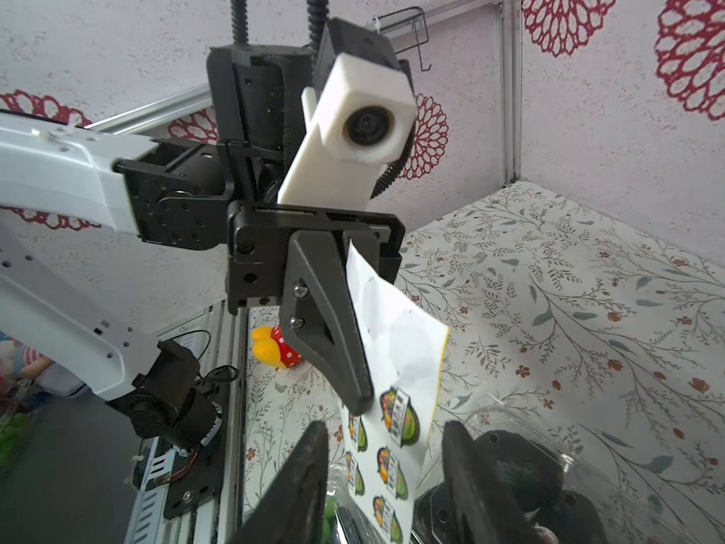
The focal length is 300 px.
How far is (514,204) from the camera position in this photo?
2.157ft

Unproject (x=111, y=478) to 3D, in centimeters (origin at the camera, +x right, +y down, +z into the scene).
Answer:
(-36.5, 28.2, 48.1)

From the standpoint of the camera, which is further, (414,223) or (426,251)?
(414,223)

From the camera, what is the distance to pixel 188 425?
42.9 cm

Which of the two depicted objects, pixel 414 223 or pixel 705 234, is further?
pixel 414 223

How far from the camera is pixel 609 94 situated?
477 mm

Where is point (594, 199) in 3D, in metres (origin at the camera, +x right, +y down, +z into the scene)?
(0.474, -0.137, 0.581)

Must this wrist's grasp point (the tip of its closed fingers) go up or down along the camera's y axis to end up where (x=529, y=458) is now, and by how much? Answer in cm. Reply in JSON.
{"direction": "down", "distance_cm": 10.1}

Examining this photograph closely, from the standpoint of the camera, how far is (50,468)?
1.744 feet

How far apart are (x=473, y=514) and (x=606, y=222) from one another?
64.3cm

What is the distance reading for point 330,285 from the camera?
5.47 inches

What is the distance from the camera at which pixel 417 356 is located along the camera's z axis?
0.336 ft

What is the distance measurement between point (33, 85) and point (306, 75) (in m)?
0.569

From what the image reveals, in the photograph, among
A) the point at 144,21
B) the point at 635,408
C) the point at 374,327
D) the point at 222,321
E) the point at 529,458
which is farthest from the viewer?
the point at 222,321

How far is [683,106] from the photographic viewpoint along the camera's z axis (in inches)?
15.38

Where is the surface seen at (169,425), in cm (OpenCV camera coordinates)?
(-24.2, 18.0, 40.8)

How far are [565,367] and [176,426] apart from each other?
0.507 metres

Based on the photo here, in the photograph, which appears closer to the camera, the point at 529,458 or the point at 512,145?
the point at 529,458

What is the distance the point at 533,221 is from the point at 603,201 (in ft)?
0.442

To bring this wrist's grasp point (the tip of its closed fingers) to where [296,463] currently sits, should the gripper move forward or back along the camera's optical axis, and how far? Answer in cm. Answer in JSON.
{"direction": "back", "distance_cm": 1.8}

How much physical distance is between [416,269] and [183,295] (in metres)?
0.521

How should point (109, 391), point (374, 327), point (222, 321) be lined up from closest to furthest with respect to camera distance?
point (374, 327), point (109, 391), point (222, 321)

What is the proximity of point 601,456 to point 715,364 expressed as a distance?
0.175 m

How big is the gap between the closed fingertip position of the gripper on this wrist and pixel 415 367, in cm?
2.3

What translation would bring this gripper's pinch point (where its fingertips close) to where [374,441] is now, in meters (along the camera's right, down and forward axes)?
(-0.003, 0.019, 0.036)

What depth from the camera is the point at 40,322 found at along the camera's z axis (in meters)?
0.315

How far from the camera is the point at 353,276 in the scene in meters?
0.137
